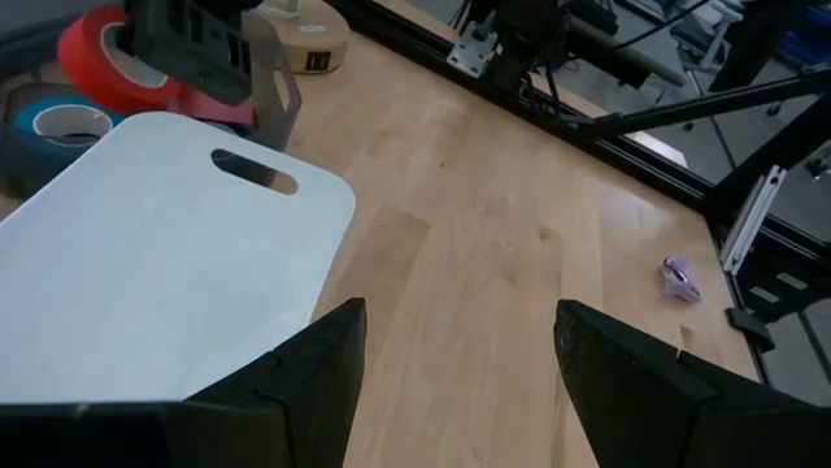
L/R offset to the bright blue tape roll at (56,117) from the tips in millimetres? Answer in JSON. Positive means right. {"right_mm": -255}
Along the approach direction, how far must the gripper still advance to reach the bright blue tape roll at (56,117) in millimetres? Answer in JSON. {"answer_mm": 194}
